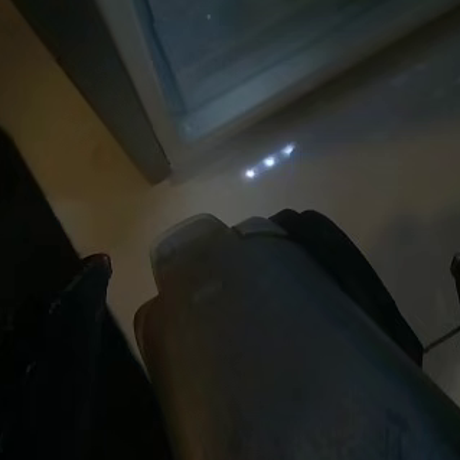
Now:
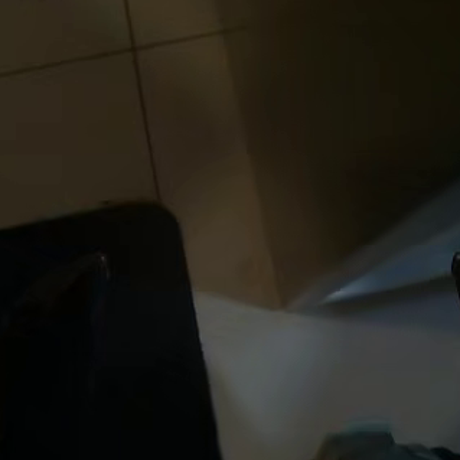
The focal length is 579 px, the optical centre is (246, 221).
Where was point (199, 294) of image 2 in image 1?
[58, 202]
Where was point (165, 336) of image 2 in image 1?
[34, 260]
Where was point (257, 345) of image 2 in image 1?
[139, 233]
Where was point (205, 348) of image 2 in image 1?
[83, 256]
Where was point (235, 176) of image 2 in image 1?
[53, 58]
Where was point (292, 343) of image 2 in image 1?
[176, 218]
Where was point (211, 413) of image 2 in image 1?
[113, 323]
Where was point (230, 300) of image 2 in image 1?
[92, 196]
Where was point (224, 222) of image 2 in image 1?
[57, 113]
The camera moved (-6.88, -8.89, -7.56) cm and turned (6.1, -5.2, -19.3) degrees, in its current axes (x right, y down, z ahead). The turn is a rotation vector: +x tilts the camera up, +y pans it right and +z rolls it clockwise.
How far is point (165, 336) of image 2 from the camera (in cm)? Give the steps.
Same point in image 1: (34, 260)
Lens distortion: small
Corrected for the turn = (34, 260) rotated by (-6.1, 5.2, 19.3) degrees = (79, 257)
Disparity in x = 79 - 165 = -86 px
Pixels from centre = 79 - 246 = -167 px
Depth = (focal length × move right - pixels from centre × move ahead) / disparity = (579 × (-6.88) - (-167) × (-7.56)) / (-86) = (-3983.52 - 1262.52) / (-86) = -5246.04 / (-86) = 61.0 cm
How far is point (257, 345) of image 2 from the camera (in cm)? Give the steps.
Same point in image 1: (139, 233)
Lens distortion: small
Corrected for the turn = (139, 233) rotated by (-6.1, 5.2, 19.3) degrees = (183, 266)
Disparity in y = 266 - 345 = -79 px
Pixels from centre = 266 - 221 = 45 px
Depth = (focal length × move down - pixels from centre × move ahead) / disparity = (579 × (-8.89) - 45 × (-7.56)) / (-79) = (-5147.31 - (-340.2)) / (-79) = -4807.11 / (-79) = 60.8 cm
